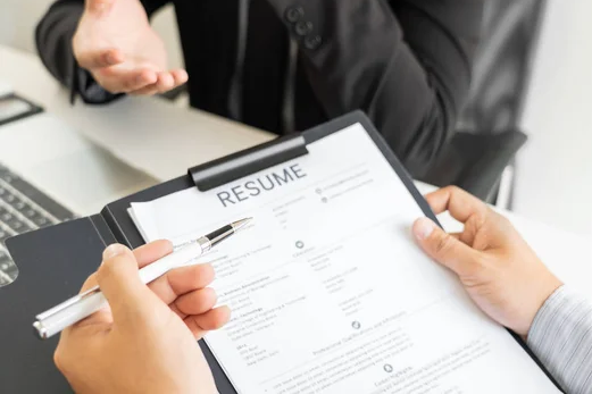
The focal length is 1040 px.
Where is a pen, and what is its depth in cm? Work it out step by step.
Pixel: (147, 275)
Edges: (35, 329), (251, 218)
Span in pixels = sqrt((251 - 35)^2 + (329 - 218)^2) = 243 px
Actual span: about 15.8 cm
Distance = focal length * actual span / span in pixels = 1040 * 15.8 / 243 = 67.6 cm
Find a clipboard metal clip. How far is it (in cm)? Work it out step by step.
Pixel: (248, 161)
Edges: (192, 179), (305, 142)
Span in pixels = sqrt((305 - 192)^2 + (179 - 142)^2) = 119 px
Actual span: about 9.5 cm
Distance = focal length * actual span / span in pixels = 1040 * 9.5 / 119 = 83.0 cm
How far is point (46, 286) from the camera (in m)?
0.753
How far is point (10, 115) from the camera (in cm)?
109.7
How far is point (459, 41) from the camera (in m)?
1.130
